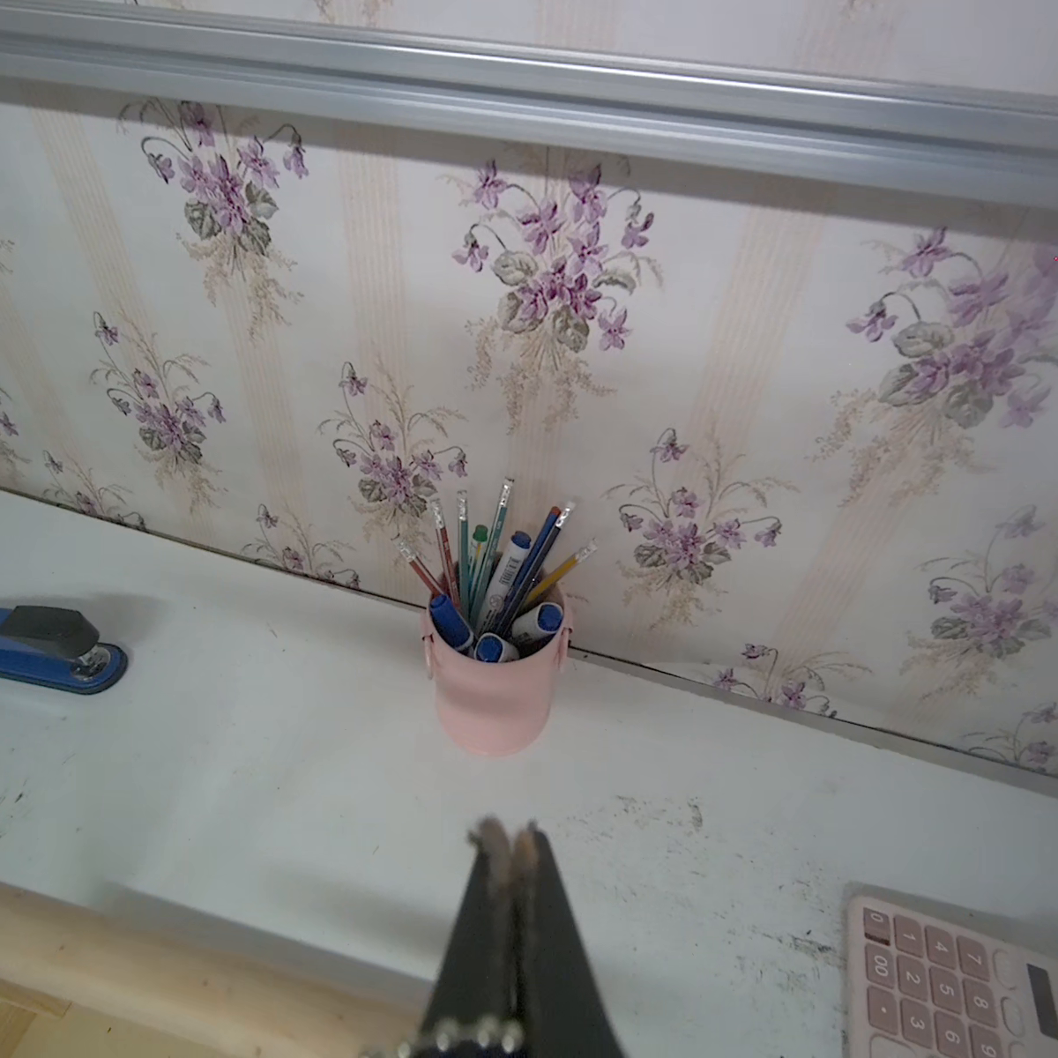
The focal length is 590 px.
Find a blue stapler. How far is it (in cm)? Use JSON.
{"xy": [37, 644], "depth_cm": 44.3}
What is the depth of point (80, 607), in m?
0.52
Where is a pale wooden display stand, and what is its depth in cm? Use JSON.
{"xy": [96, 986], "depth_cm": 15.0}
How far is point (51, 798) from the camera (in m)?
0.41
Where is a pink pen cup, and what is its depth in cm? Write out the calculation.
Pixel: (490, 699)
Edges: (435, 686), (561, 667)
Span in pixels = √((561 − 435)² + (686 − 667)²) = 127 px
Physical span ≈ 8.9 cm
Depth = focal length × physical span / span in pixels = 590 × 8.9 / 127 = 41.3 cm
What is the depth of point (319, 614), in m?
0.53
